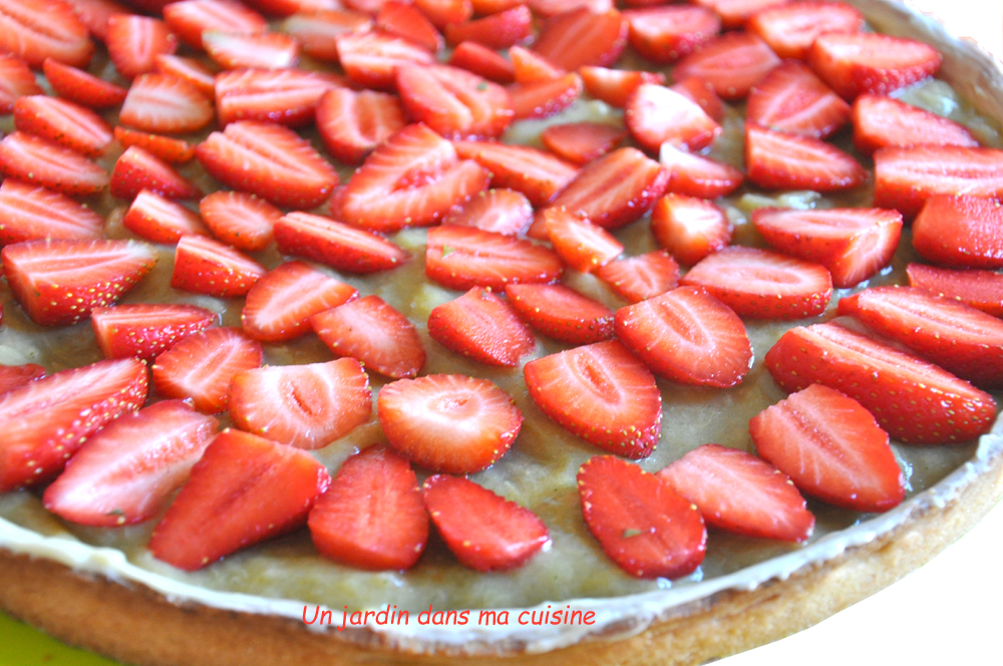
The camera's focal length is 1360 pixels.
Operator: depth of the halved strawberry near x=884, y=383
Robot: approx. 0.238 m
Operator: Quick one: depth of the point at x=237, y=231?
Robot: approx. 0.274 m
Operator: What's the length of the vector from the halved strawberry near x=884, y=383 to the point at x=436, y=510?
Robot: approx. 0.081 m
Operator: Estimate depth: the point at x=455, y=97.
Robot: approx. 0.308 m
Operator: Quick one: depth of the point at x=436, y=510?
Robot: approx. 0.223 m
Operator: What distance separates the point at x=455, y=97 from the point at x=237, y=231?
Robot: approx. 0.064 m
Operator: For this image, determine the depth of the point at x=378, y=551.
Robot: approx. 0.218 m
